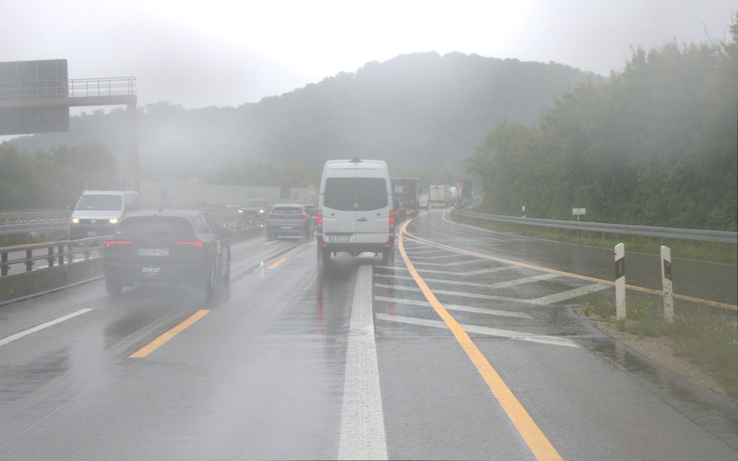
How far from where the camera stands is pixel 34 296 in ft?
62.0

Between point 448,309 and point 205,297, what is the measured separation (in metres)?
4.03

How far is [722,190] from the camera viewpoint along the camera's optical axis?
1830 inches

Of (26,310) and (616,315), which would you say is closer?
(616,315)

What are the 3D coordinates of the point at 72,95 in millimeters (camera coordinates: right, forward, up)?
(-17017, 76335, 7507)

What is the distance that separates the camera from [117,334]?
2073 cm

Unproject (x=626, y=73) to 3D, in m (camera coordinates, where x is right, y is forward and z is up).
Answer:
(11.48, 58.08, 6.68)

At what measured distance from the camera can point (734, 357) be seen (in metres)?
12.3

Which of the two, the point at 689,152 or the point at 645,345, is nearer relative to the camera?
the point at 645,345

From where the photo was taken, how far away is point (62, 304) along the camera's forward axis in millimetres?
20421

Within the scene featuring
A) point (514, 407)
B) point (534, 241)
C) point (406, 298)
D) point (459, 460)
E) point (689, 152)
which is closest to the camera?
point (459, 460)

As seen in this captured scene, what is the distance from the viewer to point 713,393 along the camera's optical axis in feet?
36.3

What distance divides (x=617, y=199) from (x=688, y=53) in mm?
13443

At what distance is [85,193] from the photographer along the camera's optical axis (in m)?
21.7

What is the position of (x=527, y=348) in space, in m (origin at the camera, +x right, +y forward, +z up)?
(1.73, 14.20, -1.32)

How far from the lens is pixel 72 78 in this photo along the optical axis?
77393mm

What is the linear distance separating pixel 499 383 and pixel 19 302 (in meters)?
10.9

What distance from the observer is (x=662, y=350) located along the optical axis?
1407 centimetres

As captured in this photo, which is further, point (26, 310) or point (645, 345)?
point (26, 310)

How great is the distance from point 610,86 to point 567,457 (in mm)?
51983

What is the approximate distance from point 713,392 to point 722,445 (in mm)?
2652

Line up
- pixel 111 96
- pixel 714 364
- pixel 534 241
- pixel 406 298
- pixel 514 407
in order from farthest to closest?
pixel 111 96 > pixel 534 241 > pixel 406 298 > pixel 714 364 > pixel 514 407

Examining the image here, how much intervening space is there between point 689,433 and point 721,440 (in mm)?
333
